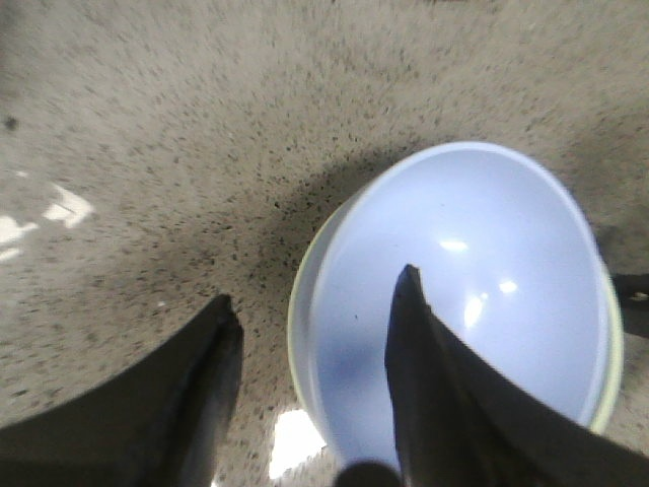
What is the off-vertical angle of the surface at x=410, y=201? 32 deg
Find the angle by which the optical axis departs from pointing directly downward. 11 deg
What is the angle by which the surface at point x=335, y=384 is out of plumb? 44 deg
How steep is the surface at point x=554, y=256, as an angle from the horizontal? 58 deg
